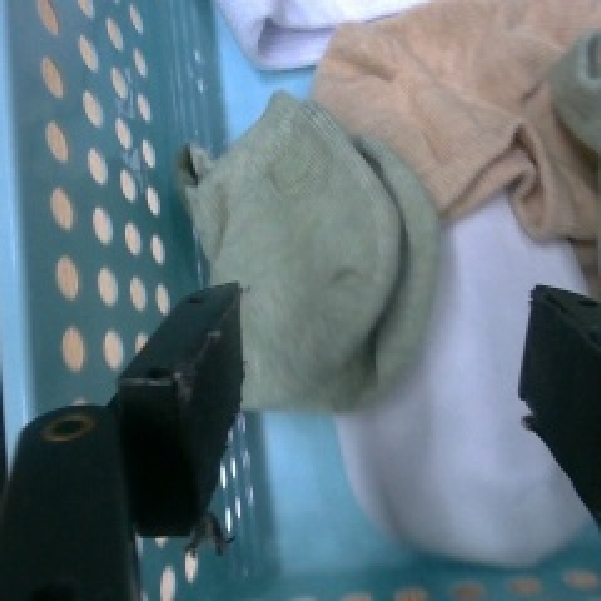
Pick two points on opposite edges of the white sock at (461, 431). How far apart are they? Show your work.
Physical size ≈ 9.3 cm
Edge pixels: (457, 222), (465, 560)
Size in the image = √((465 - 457)² + (560 - 222)²) = 338 px
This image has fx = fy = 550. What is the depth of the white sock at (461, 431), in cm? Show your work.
Distance from the camera = focal length × physical size / size in the image = 550 × 9.3 / 338 = 15.1 cm
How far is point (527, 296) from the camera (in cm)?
15.3
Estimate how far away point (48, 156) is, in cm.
11.4
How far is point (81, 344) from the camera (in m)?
0.116
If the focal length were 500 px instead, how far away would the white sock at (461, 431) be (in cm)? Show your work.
Distance from the camera = focal length × physical size / size in the image = 500 × 9.3 / 338 = 13.8 cm
